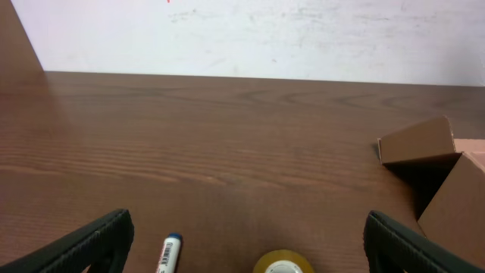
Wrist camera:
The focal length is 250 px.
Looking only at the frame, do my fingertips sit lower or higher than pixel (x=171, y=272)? higher
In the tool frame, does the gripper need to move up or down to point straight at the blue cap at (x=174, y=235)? down
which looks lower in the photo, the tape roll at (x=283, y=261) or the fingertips the tape roll at (x=283, y=261)
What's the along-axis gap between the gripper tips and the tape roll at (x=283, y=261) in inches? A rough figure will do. 3
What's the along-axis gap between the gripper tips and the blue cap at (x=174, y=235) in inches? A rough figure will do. 4
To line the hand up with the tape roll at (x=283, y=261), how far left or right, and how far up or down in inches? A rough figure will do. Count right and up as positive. (1, -5)
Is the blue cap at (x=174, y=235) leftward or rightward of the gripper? left
